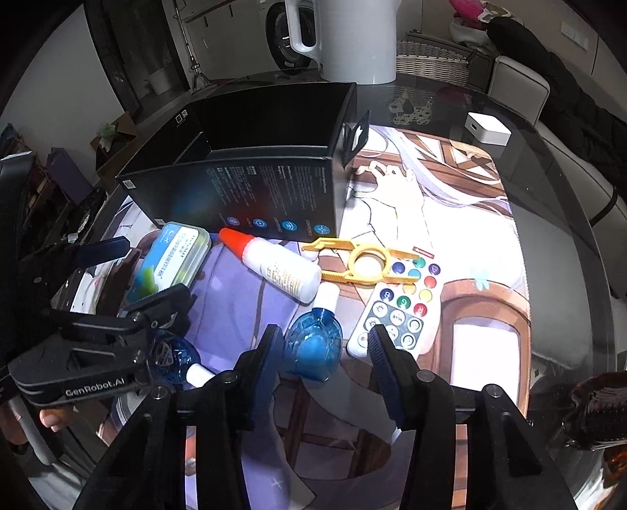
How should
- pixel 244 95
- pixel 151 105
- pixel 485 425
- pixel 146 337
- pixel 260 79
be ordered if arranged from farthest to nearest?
pixel 151 105 > pixel 260 79 > pixel 244 95 > pixel 146 337 > pixel 485 425

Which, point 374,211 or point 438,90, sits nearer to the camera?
point 374,211

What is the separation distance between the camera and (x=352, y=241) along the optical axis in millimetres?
157

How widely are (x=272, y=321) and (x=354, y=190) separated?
120 mm

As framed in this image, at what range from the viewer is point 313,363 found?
0.111 m

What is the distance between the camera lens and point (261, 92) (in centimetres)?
16.1

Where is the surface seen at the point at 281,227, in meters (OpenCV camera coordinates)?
(-0.029, -0.030, 0.156)

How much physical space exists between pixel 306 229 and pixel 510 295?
155mm

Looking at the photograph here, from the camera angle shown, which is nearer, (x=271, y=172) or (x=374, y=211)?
(x=271, y=172)

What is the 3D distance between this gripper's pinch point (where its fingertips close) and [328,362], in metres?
0.018

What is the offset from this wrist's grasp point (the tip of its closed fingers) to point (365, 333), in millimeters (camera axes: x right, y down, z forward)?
(22, -2, 3)

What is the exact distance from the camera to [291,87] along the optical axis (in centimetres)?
15.4

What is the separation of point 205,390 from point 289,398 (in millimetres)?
68

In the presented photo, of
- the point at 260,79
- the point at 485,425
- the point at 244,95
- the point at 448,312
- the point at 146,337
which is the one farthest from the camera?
the point at 260,79

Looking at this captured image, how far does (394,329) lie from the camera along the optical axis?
0.130m

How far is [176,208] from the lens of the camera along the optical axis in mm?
155

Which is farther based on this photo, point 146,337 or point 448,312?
point 448,312

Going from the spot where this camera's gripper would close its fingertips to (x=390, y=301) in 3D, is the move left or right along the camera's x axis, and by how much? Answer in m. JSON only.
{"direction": "right", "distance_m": 0.038}

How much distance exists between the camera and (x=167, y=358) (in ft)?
0.387

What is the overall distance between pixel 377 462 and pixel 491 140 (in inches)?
13.91

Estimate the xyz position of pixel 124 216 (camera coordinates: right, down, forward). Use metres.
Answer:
(-0.241, -0.067, 0.209)

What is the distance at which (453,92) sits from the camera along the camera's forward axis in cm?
31.1

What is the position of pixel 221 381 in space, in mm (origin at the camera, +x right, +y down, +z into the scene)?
(-35, 37, 71)

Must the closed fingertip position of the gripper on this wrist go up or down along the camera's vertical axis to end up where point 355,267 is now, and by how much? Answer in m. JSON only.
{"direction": "up", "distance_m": 0.040}

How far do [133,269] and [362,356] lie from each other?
21.0 centimetres

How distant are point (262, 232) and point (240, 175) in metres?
0.054

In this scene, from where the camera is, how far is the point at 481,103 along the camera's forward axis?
299mm
